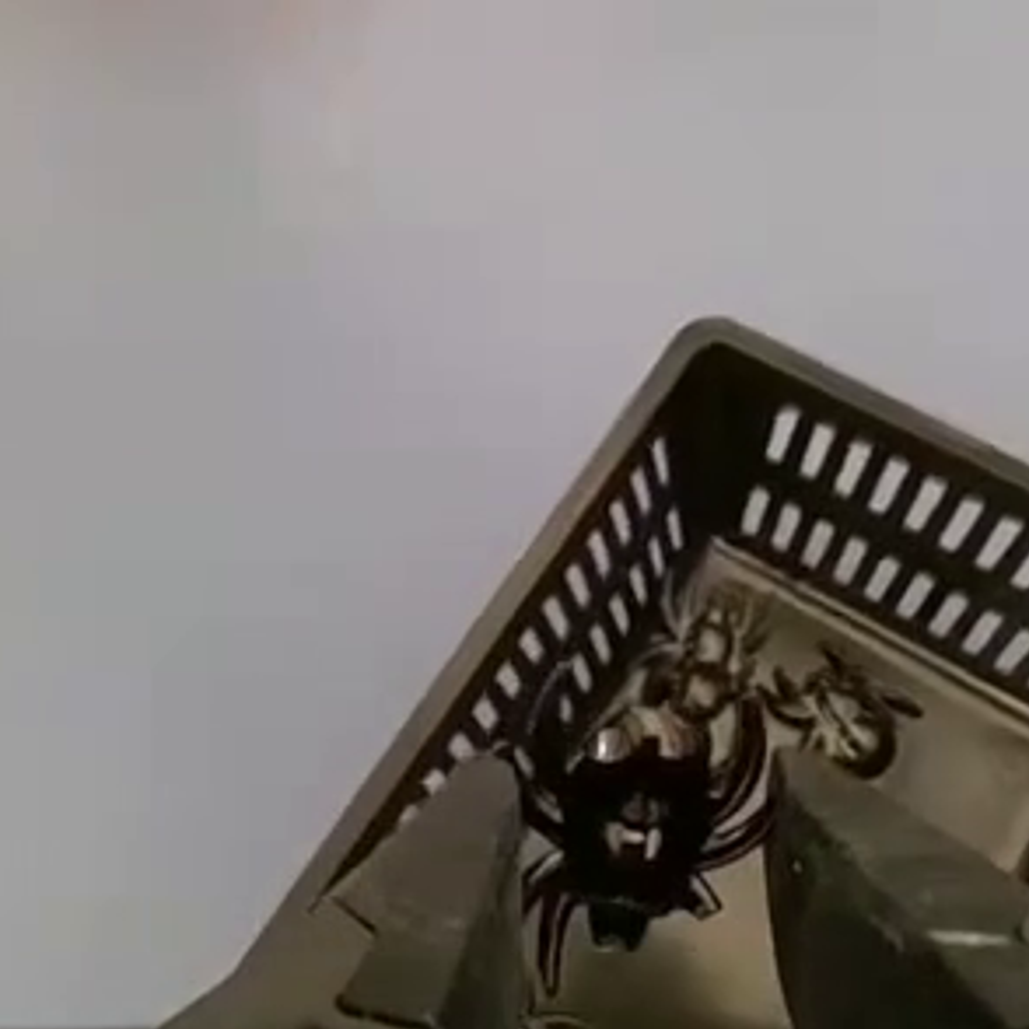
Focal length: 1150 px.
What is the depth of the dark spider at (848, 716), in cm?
21.6
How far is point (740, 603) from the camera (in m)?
0.229
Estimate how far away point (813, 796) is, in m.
0.093
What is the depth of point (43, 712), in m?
0.238
